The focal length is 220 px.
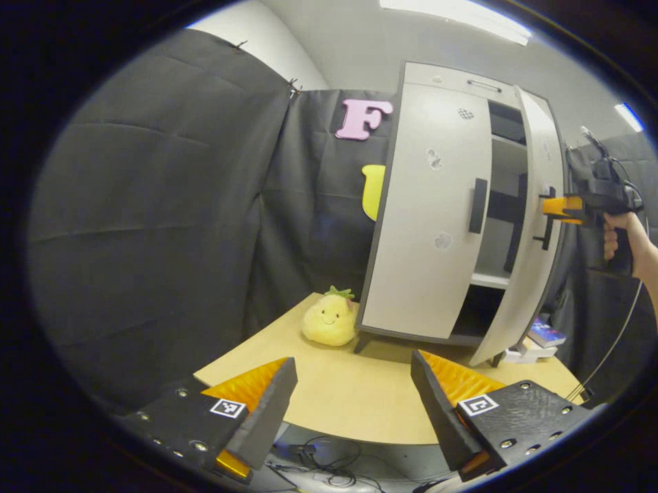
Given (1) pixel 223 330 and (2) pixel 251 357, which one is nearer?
(2) pixel 251 357

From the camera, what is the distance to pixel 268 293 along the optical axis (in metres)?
1.223

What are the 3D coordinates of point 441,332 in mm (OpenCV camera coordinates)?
(315, 281, 523)

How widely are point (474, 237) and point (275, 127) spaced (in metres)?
1.172

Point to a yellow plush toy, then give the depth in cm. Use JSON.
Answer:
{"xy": [329, 322], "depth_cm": 67.3}

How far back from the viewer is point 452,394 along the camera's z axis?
76mm

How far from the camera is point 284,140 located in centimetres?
108.5

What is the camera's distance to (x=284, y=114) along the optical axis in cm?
108.2

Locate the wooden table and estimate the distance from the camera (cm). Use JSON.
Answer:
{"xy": [352, 397], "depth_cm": 44.7}

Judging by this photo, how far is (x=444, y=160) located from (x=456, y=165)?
0.035m

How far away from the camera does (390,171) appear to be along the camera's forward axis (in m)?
0.507

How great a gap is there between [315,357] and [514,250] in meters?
0.831

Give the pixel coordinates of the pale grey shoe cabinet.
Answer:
(441, 89)

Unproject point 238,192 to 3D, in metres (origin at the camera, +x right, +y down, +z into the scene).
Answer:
(-0.430, -0.290, 0.949)

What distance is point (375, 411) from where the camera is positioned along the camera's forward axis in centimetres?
38.9

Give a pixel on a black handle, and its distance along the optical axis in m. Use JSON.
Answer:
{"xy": [477, 205], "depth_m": 0.420}

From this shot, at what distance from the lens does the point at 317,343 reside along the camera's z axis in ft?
2.283

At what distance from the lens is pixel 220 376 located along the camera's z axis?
0.441m

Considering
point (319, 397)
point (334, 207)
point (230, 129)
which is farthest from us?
point (334, 207)

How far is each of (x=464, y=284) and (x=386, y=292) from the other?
21.4 cm

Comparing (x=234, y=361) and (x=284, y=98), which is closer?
(x=234, y=361)
